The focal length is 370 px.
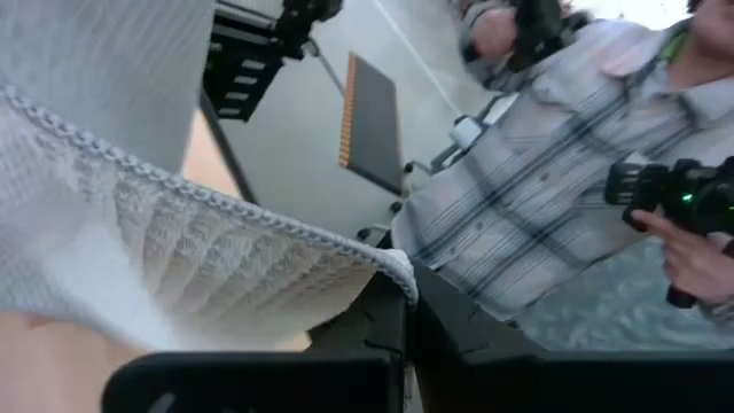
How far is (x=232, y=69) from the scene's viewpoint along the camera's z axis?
70.7 cm

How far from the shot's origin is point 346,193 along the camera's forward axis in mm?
2000

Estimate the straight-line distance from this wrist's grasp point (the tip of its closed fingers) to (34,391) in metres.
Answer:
0.33

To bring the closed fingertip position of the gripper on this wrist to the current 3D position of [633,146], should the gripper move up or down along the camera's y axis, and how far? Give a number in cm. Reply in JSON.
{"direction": "up", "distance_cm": 12.8}

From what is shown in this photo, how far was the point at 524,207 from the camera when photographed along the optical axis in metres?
0.71

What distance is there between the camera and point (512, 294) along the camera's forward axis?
0.77 m

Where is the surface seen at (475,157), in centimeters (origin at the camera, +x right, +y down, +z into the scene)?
(22.6, -11.2, 79.7)

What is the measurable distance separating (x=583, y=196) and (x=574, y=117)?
0.15 meters

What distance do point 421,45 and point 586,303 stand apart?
3442 millimetres

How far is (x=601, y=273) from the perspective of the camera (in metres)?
1.83

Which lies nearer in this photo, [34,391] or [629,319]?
[34,391]

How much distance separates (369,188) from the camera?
2.15m

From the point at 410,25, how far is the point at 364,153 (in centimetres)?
284.0

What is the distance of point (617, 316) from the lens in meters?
1.80

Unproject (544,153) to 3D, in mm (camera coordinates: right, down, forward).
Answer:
(328, -107, 697)

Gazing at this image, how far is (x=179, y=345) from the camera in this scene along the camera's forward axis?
0.449ft

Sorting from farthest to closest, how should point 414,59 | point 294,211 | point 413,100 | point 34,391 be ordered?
point 414,59 > point 413,100 > point 294,211 > point 34,391

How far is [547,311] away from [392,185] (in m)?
1.11

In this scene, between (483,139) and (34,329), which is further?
(483,139)

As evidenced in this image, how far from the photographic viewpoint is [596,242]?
2.221ft

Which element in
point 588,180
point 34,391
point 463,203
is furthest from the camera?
point 463,203

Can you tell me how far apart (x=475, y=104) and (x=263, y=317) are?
4.64m

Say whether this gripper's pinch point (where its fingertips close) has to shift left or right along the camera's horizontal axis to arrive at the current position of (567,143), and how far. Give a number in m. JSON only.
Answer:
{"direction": "right", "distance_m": 0.352}

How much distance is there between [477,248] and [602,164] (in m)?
0.27

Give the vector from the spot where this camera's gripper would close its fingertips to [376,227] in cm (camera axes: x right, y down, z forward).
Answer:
(2.5, 7.3, 184.0)

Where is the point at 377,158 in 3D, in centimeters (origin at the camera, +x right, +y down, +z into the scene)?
(4.9, -32.5, 236.3)

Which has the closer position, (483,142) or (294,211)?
(483,142)
